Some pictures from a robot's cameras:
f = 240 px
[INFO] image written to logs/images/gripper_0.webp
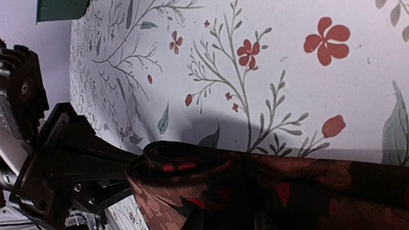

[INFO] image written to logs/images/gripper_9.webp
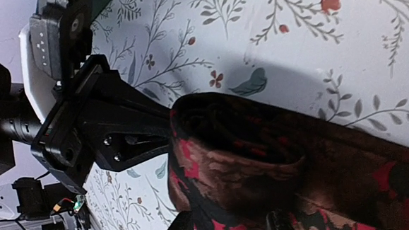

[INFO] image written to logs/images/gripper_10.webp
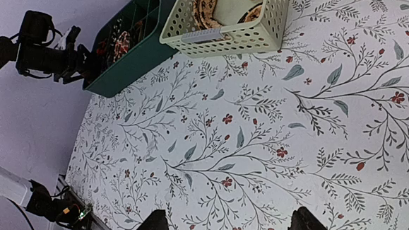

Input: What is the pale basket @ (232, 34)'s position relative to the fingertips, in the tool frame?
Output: right: 0.9 cm, up: 2.2 cm, forward: 28.8 cm
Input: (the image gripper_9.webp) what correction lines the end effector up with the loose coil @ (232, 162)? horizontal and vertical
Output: right: 0.1 cm, up: 1.9 cm
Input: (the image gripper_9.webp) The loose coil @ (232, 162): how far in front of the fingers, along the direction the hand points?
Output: 1.7 cm
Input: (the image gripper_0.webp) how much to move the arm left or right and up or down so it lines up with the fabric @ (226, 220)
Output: left: 0.1 cm, up: 0.6 cm
